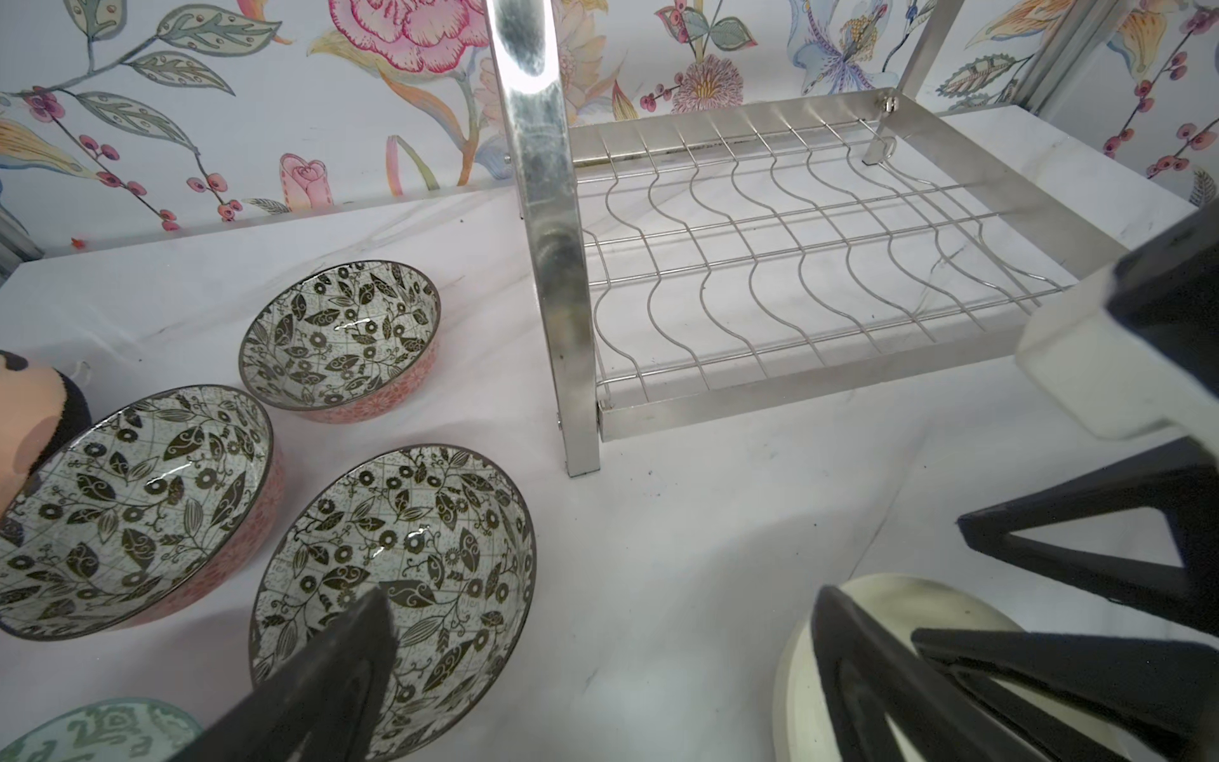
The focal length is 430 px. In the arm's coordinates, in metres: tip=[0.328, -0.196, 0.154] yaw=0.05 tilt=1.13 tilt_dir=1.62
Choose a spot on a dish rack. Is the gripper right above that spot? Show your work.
Dish rack: at (781, 252)
Going straight down, the gripper lands at: (600, 681)
Offset right in the picture: about 0.162 m
Offset up in the picture: about 0.287 m
Picture right, in the arm's axes = (cos(yaw), sin(yaw)) = (cos(0.05), sin(0.05)) = (0.999, 0.050)
Picture up, in the arm's axes = (-sin(yaw), cos(yaw)) = (-0.050, 0.999)
Move = offset right * picture right + offset up * picture up = 0.162 * (0.999, 0.050) + 0.287 * (-0.050, 0.999) = (0.147, 0.295) m
Target = tip + move = (0.328, -0.196) + (0.147, 0.295) = (0.475, 0.099) m
Distance to move = sqrt(0.147^2 + 0.295^2) = 0.330 m
Lined up (within 0.02 m)? 0.330 >= 0.02, so no
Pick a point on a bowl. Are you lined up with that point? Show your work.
Bowl: at (340, 342)
Going straight down, the gripper lands at: (600, 681)
Offset right in the picture: about -0.187 m
Offset up in the picture: about 0.193 m
Picture right, in the arm's axes = (cos(yaw), sin(yaw)) = (cos(0.05), sin(0.05)) = (0.999, 0.050)
Picture up, in the arm's axes = (-sin(yaw), cos(yaw)) = (-0.050, 0.999)
Move = offset right * picture right + offset up * picture up = -0.187 * (0.999, 0.050) + 0.193 * (-0.050, 0.999) = (-0.196, 0.183) m
Target = tip + move = (0.328, -0.196) + (-0.196, 0.183) = (0.132, -0.013) m
Distance to move = sqrt((-0.196)^2 + 0.183^2) = 0.268 m
Lined up (within 0.02 m)? 0.268 >= 0.02, so no
